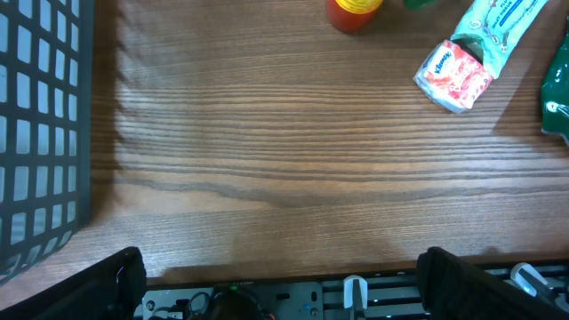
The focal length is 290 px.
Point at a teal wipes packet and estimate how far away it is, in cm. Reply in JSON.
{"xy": [496, 20], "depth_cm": 33.3}
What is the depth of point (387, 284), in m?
0.343
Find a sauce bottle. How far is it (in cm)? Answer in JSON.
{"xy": [350, 12], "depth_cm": 30.4}
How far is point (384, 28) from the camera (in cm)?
35.6
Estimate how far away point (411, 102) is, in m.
0.357
